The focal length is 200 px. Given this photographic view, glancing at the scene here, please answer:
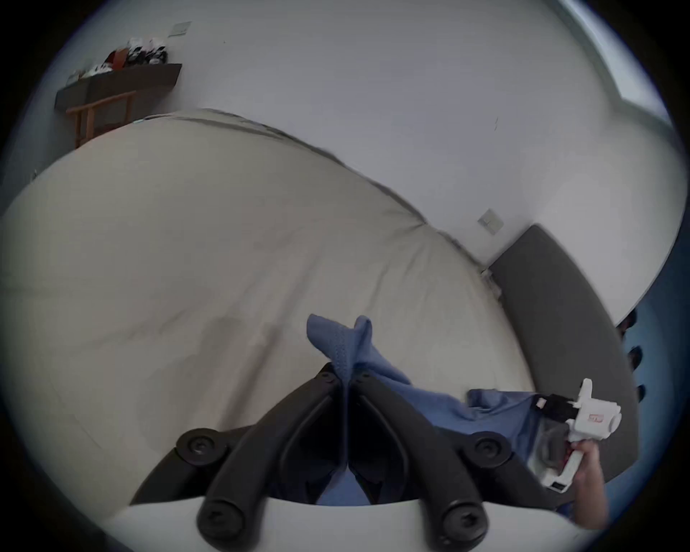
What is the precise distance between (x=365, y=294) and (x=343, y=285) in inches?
1.89

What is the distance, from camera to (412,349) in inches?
13.80

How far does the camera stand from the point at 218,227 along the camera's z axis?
11.36 inches

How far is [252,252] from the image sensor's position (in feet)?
0.978

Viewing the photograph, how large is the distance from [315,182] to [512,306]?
115.3 cm

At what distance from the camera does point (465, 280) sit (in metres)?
0.776

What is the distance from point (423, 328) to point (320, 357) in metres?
0.254

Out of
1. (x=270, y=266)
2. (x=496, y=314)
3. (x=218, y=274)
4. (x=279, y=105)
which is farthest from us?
(x=496, y=314)

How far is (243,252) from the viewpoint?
11.30 inches

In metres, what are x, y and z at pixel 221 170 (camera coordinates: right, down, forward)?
(-0.291, -0.250, 0.384)

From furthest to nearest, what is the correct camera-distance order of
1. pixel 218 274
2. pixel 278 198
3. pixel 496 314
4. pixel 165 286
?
pixel 496 314 > pixel 278 198 > pixel 218 274 > pixel 165 286

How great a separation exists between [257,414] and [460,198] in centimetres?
116.7

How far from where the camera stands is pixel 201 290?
0.709ft

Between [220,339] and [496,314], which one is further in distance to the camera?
[496,314]

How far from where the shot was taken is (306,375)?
0.744 feet

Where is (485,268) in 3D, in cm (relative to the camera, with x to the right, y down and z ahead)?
(91.3, -5.1, 113.5)

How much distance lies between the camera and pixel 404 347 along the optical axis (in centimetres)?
34.5

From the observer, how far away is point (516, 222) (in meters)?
0.940

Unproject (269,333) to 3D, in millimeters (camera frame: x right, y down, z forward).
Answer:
(-94, 70, 236)

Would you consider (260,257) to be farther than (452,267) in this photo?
No

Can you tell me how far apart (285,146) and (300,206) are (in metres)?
0.445

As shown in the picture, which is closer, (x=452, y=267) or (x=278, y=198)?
(x=278, y=198)

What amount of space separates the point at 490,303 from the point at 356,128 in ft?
3.377
